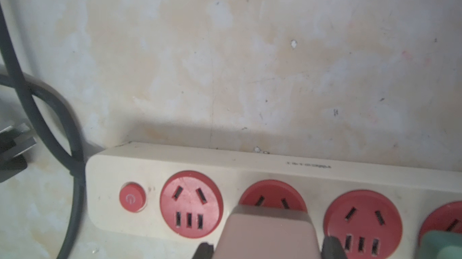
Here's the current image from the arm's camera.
If the small red-orange button @ x=133, y=198 were nudged toward the picture's centre line, which way would it travel, right or left? Return JSON.
Answer: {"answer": "right"}
To decrease the gap between the small red-orange button @ x=133, y=198 and the pink adapter by moving only the small red-orange button @ x=133, y=198, do I sweep it right or left in the image? Return JSON.
Answer: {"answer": "right"}
